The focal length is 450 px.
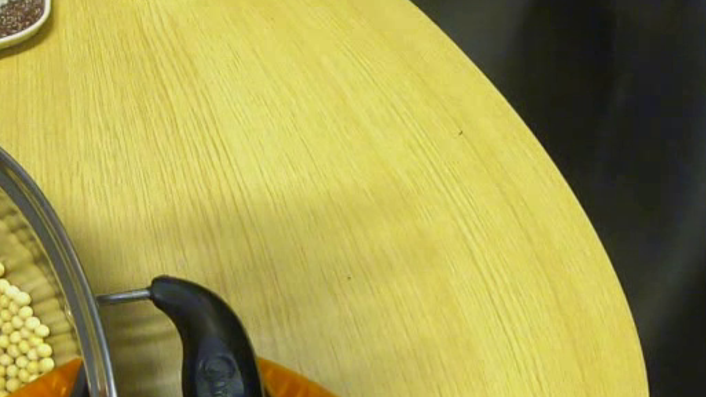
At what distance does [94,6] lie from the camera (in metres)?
0.281

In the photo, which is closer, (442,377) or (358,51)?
(442,377)

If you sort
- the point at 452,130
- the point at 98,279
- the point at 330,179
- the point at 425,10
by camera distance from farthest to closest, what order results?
1. the point at 425,10
2. the point at 452,130
3. the point at 330,179
4. the point at 98,279

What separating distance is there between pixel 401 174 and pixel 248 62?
0.430ft

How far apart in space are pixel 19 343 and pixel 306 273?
5.27 inches

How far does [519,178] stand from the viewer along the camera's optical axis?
294 mm

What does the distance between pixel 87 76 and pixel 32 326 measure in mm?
188

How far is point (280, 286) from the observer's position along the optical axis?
0.199 metres

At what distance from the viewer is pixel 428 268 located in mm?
231

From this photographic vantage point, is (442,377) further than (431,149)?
No

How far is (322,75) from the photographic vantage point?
292 millimetres

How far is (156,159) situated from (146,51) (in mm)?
107

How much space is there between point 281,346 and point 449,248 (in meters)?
0.110

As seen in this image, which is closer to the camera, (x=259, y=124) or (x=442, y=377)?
(x=442, y=377)

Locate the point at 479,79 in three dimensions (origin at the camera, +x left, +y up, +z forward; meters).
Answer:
(-0.113, 0.104, 0.347)

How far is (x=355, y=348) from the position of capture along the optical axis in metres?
0.195

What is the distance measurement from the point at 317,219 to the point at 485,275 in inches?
4.08

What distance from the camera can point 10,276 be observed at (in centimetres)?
14.3

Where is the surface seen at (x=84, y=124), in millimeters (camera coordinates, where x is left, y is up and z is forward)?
(151, 49, 214)

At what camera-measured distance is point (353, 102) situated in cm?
28.5

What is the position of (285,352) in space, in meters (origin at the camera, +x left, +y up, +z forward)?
(0.025, -0.076, 0.183)

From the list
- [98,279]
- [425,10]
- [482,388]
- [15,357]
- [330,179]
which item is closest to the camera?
[15,357]

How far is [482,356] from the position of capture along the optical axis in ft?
0.700
